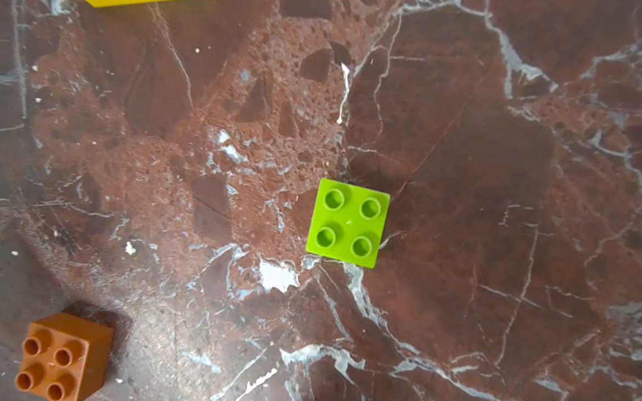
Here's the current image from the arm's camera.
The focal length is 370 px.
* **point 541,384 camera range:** 17.4 centimetres
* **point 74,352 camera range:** 17.1 centimetres
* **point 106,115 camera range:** 19.4 centimetres
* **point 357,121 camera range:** 18.4 centimetres
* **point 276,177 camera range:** 18.6 centimetres
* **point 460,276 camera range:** 17.8 centimetres
